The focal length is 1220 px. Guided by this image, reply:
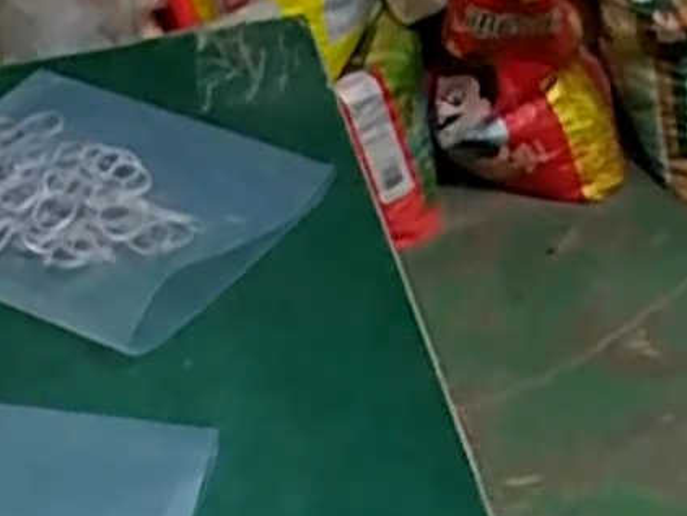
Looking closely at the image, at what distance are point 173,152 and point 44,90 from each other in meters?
0.104

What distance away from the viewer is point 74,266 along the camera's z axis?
0.539 metres

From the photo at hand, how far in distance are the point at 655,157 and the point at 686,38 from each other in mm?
182

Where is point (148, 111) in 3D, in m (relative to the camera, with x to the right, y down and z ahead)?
(-0.100, -0.075, 0.627)

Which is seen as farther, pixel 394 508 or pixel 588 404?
pixel 588 404

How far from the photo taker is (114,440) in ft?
1.481

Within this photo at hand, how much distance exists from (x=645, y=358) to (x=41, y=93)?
3.439 feet

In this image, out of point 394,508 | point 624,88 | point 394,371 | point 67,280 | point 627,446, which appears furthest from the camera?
point 624,88

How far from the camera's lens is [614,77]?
5.830 feet

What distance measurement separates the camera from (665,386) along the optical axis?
1487 millimetres

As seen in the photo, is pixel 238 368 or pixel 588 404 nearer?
pixel 238 368

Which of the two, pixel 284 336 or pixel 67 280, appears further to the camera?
pixel 67 280

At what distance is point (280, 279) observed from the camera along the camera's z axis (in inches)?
19.59

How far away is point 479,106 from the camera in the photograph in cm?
175.8

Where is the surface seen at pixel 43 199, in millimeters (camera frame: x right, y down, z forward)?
(-140, -27, 567)

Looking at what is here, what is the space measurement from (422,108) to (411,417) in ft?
4.350

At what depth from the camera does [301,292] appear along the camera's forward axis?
0.495 m

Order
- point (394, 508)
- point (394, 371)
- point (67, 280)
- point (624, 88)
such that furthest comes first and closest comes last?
point (624, 88) → point (67, 280) → point (394, 371) → point (394, 508)

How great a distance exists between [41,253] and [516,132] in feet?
4.255

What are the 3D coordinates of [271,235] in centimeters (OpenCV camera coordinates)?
(-3.0, -1.0, 51.0)

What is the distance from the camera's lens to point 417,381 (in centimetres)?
46.6

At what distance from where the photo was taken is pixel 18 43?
1411mm

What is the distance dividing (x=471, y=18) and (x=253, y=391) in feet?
4.084
